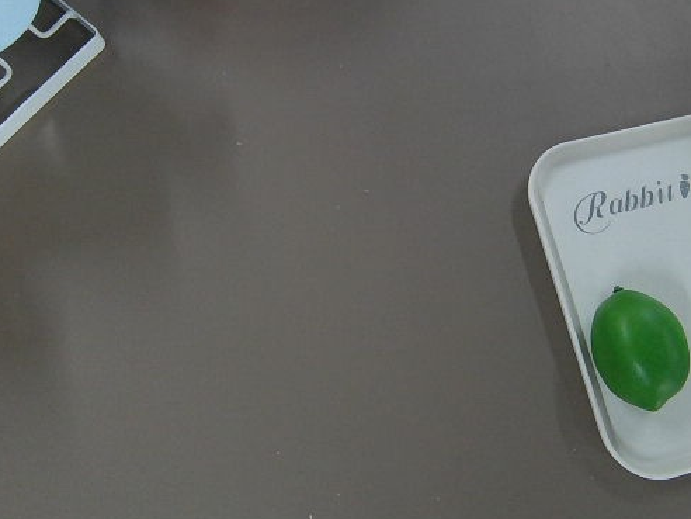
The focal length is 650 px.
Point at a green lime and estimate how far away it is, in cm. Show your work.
Location: (638, 338)
Edge pixels: (604, 381), (672, 313)
Span in the image = √((672 − 604)² + (381 − 313)²) = 96 px
Real span ≈ 5.6 cm
Depth = focal length × real span / span in the image = 650 × 5.6 / 96 = 37.9 cm
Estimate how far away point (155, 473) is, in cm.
38.8
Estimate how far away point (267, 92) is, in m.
0.45
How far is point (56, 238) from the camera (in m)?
0.41
